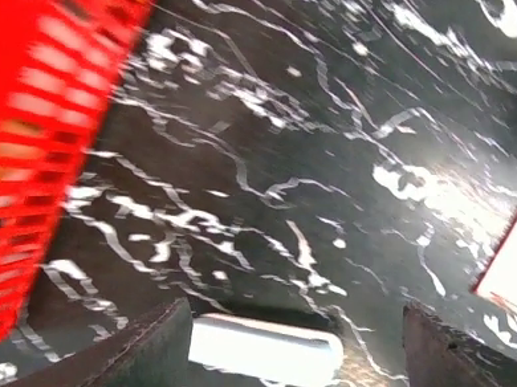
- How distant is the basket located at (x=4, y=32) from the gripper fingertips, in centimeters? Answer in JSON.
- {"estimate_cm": 21.5}
